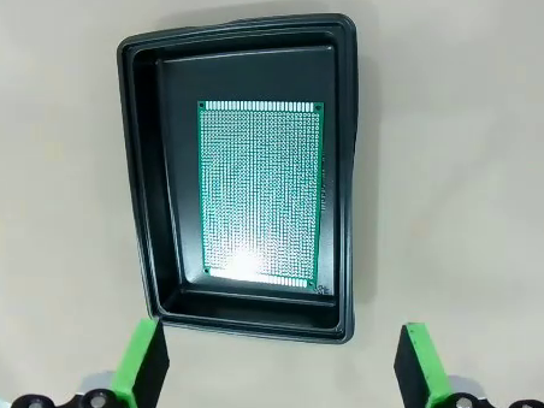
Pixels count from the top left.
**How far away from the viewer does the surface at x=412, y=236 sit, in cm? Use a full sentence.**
The estimated depth of the surface at x=412, y=236 from the camera is 25.8 cm.

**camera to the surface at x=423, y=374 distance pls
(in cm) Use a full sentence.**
From where the picture was taken, the surface at x=423, y=374 is about 10.4 cm away.

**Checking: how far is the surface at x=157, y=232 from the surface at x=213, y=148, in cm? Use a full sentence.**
The surface at x=213, y=148 lies at a distance from the surface at x=157, y=232 of about 6.7 cm.

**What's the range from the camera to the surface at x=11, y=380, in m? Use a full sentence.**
The range from the camera to the surface at x=11, y=380 is 0.415 m.

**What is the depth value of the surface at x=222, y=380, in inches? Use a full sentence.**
From the lens, the surface at x=222, y=380 is about 12.8 in away.

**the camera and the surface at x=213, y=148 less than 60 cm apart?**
Yes

